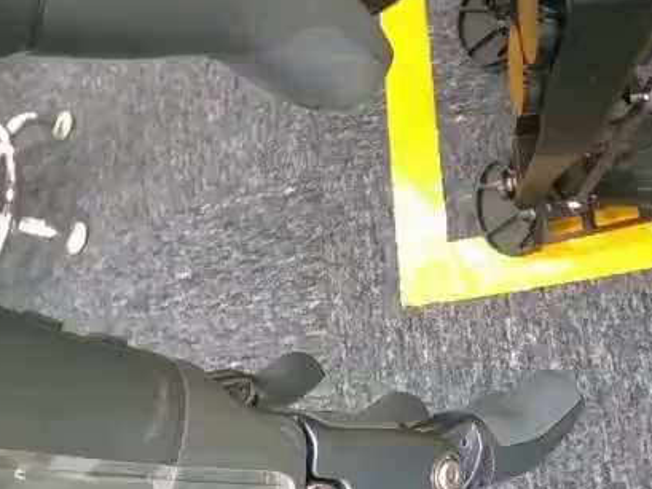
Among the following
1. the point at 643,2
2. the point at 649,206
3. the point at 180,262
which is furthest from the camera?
the point at 180,262

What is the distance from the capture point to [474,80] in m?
0.752

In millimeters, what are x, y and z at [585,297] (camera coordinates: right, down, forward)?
(249, 50, 639)

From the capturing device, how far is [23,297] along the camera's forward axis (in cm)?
122.7

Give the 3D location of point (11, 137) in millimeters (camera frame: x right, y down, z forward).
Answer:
(-573, -198, 1323)

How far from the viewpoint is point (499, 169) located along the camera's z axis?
2.270ft

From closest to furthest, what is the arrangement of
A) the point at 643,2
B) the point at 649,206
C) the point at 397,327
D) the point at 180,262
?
1. the point at 643,2
2. the point at 649,206
3. the point at 397,327
4. the point at 180,262

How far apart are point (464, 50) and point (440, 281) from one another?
26.0 cm

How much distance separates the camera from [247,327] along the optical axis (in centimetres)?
90.2

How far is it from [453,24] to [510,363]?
38.9 centimetres

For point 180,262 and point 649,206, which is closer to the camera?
point 649,206

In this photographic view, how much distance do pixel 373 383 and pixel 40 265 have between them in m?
0.700

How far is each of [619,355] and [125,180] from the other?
79.0 centimetres

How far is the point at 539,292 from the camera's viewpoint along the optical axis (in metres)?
0.669

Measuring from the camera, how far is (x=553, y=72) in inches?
14.64

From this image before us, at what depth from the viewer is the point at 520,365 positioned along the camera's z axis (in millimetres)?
670

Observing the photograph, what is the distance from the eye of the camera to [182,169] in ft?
3.382

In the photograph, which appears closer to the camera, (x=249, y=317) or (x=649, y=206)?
(x=649, y=206)

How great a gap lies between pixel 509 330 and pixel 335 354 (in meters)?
0.218

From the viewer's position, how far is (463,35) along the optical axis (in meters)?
0.759

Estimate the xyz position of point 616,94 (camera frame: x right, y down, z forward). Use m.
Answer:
(0.173, -0.089, 0.392)

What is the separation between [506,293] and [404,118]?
0.246 meters

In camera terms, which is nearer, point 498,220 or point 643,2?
point 643,2
